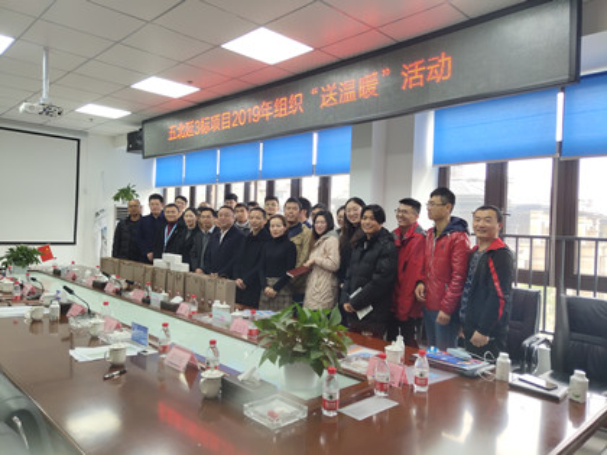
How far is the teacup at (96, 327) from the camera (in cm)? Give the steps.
Opposite edges: (96, 318), (96, 336)
True span across the view ≈ 11.4 cm
Apparent span = 336 - 318 = 18 px
Focal length ≈ 510 px
Depth = focal length · true span / apparent span = 510 · 11.4 / 18 = 323.0 cm
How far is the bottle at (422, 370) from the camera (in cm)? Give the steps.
Opposite edges: (421, 349), (420, 392)
True span across the view ≈ 19.2 cm
Apparent span = √((421 - 420)² + (392 - 349)²) = 43 px
Depth = focal length · true span / apparent span = 510 · 19.2 / 43 = 227.7 cm
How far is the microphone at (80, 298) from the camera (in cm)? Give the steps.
Opposite edges: (64, 285), (91, 313)
True span across the view ≈ 29.6 cm
Apparent span = √((91 - 64)² + (313 - 285)²) = 39 px
Depth = focal length · true span / apparent span = 510 · 29.6 / 39 = 387.1 cm
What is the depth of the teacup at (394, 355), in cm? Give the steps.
Opposite edges: (394, 343), (394, 363)
True span across the view ≈ 10.3 cm
Apparent span = 363 - 343 = 20 px
Depth = focal length · true span / apparent span = 510 · 10.3 / 20 = 262.6 cm
